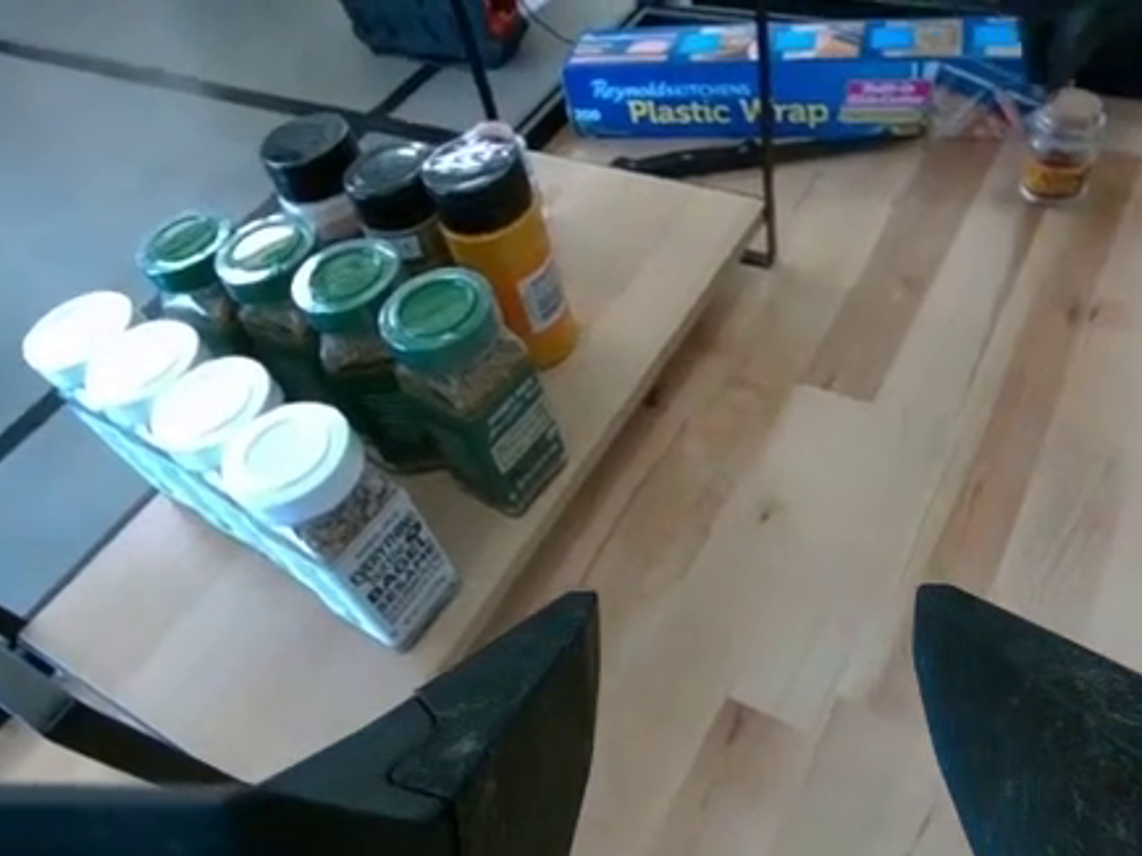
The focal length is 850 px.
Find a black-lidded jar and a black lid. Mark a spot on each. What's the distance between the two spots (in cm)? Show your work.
Black-lidded jar: pixel (381, 182), depth ≈ 38.3 cm
Black lid: pixel (311, 148), depth ≈ 39.6 cm
Offset in the image plane ≈ 4.3 cm
Depth offset = 39.6 − 38.3 = 1.3 cm
Total distance = √(offset in the image plane² + depth offset²) = √(4.3² + 1.3²) = 4.5 cm
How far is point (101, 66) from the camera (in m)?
2.788
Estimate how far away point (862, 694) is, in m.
0.365
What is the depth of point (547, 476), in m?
0.393
